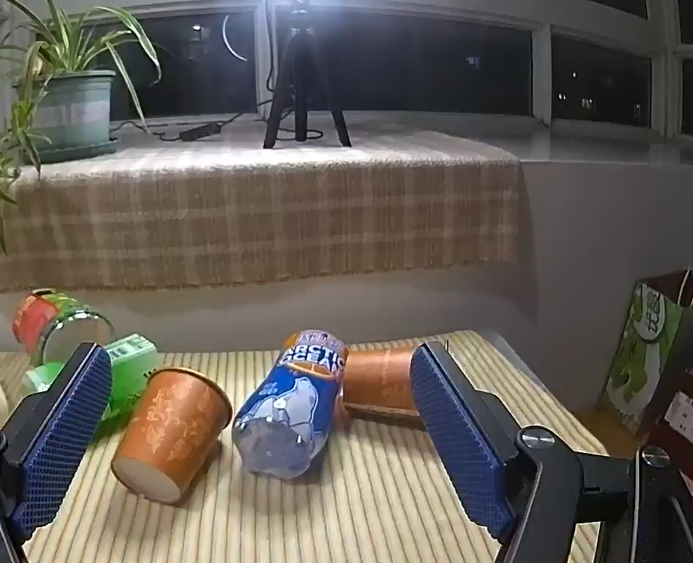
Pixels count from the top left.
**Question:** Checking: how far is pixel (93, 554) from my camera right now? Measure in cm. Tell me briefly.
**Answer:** I'd say 21.8 centimetres.

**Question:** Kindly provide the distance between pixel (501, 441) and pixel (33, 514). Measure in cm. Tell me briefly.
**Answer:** Approximately 9.0 centimetres.

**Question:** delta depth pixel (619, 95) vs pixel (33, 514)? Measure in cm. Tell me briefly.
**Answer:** 132.9 centimetres.

